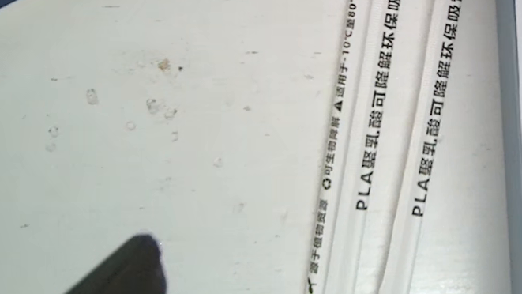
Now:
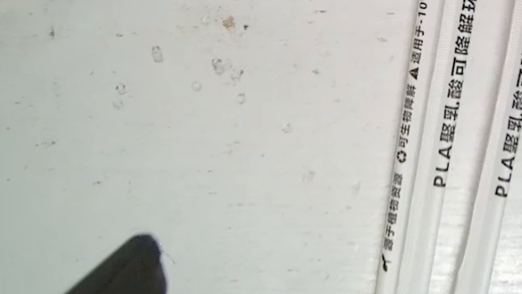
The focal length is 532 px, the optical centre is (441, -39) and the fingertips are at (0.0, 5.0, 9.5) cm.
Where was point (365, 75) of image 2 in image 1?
[293, 109]
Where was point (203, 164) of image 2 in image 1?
[134, 202]
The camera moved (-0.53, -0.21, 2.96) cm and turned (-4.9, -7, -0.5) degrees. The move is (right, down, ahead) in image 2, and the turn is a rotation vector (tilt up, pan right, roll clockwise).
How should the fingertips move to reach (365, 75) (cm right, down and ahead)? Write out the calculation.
In image 1: (293, 109)
Lens distortion: small, but non-square pixels can throw off triangulation
Depth by eye ≈ 19.8 cm
Right of the camera ≈ -2.8 cm
Down from the camera ≈ 4.0 cm
Offset = (right, down, depth) - fingertips = (-2.8, 4.0, 19.8) - (0.0, 5.0, 9.5) = (-2.8, -1.0, 10.3) cm
Between the fingers? no
